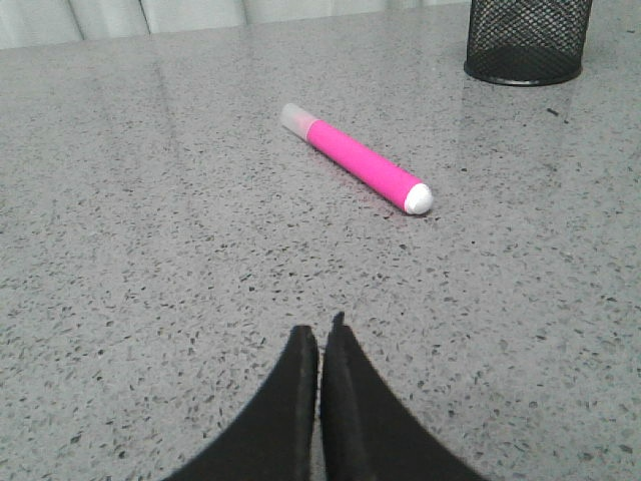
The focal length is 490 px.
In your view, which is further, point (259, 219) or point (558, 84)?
point (558, 84)

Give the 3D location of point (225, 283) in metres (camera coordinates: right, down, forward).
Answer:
(-0.039, 0.026, 0.203)

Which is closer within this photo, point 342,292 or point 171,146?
point 342,292

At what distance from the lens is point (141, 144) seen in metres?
0.32

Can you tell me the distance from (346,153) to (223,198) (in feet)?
0.23

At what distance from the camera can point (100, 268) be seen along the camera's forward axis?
0.22 m

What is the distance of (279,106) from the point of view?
0.35 meters

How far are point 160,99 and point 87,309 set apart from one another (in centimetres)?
22.9

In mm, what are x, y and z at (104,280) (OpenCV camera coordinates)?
(-92, 25, 211)

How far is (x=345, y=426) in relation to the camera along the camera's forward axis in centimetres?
7.6

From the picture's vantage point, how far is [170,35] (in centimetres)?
53.5

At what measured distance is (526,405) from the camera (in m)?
0.15

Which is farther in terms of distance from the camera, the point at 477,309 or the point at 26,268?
the point at 26,268

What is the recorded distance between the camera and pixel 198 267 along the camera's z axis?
21.4 centimetres

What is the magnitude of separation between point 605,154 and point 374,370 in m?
0.23

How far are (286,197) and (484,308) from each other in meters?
0.12

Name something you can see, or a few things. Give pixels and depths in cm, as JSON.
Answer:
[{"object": "pen", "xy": [356, 161], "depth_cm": 25.7}]

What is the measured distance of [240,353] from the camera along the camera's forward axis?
17.3cm
